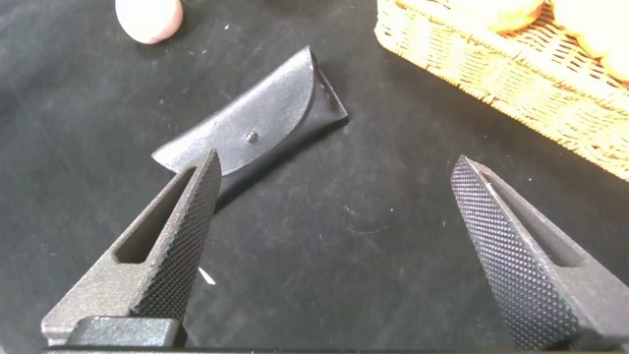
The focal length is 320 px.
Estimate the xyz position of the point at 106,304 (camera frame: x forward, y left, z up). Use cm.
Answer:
(6.8, 4.5, -2.7)

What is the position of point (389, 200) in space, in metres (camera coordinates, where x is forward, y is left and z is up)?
(0.262, -0.063, -0.016)

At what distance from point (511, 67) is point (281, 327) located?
0.828 feet

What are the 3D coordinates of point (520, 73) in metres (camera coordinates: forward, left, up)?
(0.217, -0.143, 0.073)

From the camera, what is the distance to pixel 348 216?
0.265 metres

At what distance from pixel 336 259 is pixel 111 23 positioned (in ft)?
1.331

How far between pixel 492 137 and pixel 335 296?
0.180 m

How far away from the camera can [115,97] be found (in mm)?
361

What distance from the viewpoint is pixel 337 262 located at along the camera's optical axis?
0.840 feet

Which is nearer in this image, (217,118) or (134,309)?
(134,309)

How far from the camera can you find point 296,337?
242mm

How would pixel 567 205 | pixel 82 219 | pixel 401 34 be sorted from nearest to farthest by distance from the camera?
pixel 567 205 → pixel 401 34 → pixel 82 219

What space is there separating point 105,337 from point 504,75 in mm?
268

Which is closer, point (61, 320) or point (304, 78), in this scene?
point (61, 320)

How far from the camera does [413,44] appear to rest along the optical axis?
10.67 inches

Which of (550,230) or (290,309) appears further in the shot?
(290,309)

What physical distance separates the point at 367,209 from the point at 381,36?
16.0 centimetres

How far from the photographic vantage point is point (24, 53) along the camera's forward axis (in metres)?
0.416

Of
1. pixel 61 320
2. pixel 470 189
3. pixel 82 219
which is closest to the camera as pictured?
pixel 61 320

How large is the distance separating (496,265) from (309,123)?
7.96 inches

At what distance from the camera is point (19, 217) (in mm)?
344

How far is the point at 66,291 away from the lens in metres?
0.306

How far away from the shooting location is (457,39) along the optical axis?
0.230m
